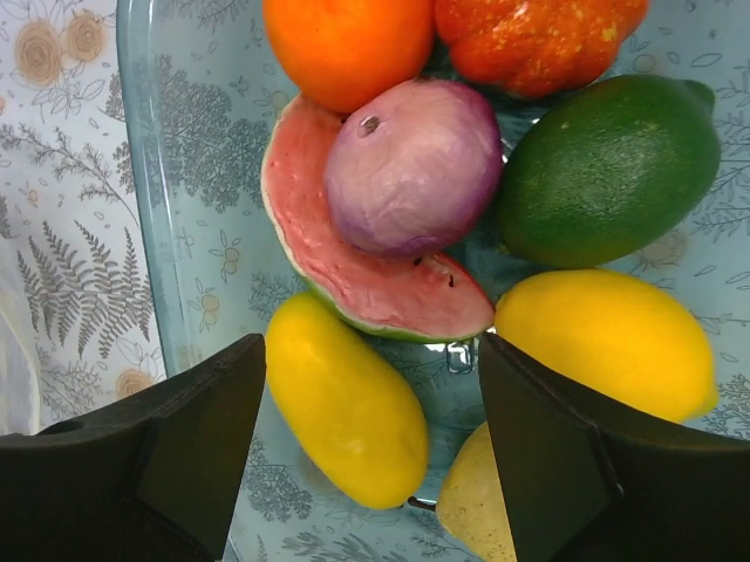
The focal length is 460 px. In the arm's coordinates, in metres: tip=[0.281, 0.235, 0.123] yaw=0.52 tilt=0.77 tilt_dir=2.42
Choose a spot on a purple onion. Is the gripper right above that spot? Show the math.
Purple onion: pixel (415, 158)
Spot straight below the gripper: (417, 305)
Gap right in the picture ≈ 0.009 m
Gap up in the picture ≈ 0.062 m
Picture right, in the arm's axes = (cos(yaw), sin(yaw)) = (cos(0.52), sin(0.52)) = (0.868, 0.497)
Picture up, in the arm's axes = (-sin(yaw), cos(yaw)) = (-0.497, 0.868)
Move = gap right * picture right + gap up * picture up = 0.009 * (0.868, 0.497) + 0.062 * (-0.497, 0.868) = (-0.023, 0.058) m
Target = tip + move = (0.281, 0.235) + (-0.023, 0.058) = (0.258, 0.293) m
Distance to move = sqrt((-0.023)^2 + 0.058^2) = 0.062 m
Lined up (within 0.02 m)? 0.062 >= 0.02, so no
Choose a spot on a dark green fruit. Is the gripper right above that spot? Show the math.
Dark green fruit: pixel (618, 163)
Spot straight below the gripper: (417, 305)
Gap right in the picture ≈ 0.077 m
Gap up in the picture ≈ 0.060 m
Picture right, in the arm's axes = (cos(yaw), sin(yaw)) = (cos(0.52), sin(0.52)) = (0.868, 0.497)
Picture up, in the arm's axes = (-sin(yaw), cos(yaw)) = (-0.497, 0.868)
Move = gap right * picture right + gap up * picture up = 0.077 * (0.868, 0.497) + 0.060 * (-0.497, 0.868) = (0.037, 0.090) m
Target = tip + move = (0.281, 0.235) + (0.037, 0.090) = (0.318, 0.325) m
Distance to move = sqrt(0.037^2 + 0.090^2) = 0.097 m
Lined up (within 0.02 m)? 0.097 >= 0.02, so no
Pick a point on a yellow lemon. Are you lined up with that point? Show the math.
Yellow lemon: pixel (600, 327)
Spot straight below the gripper: (417, 305)
Gap right in the picture ≈ 0.075 m
Gap up in the picture ≈ 0.000 m
Picture right, in the arm's axes = (cos(yaw), sin(yaw)) = (cos(0.52), sin(0.52)) = (0.868, 0.497)
Picture up, in the arm's axes = (-sin(yaw), cos(yaw)) = (-0.497, 0.868)
Move = gap right * picture right + gap up * picture up = 0.075 * (0.868, 0.497) + 0.000 * (-0.497, 0.868) = (0.065, 0.037) m
Target = tip + move = (0.281, 0.235) + (0.065, 0.037) = (0.346, 0.272) m
Distance to move = sqrt(0.065^2 + 0.037^2) = 0.075 m
Lined up (within 0.02 m)? 0.075 >= 0.02, so no
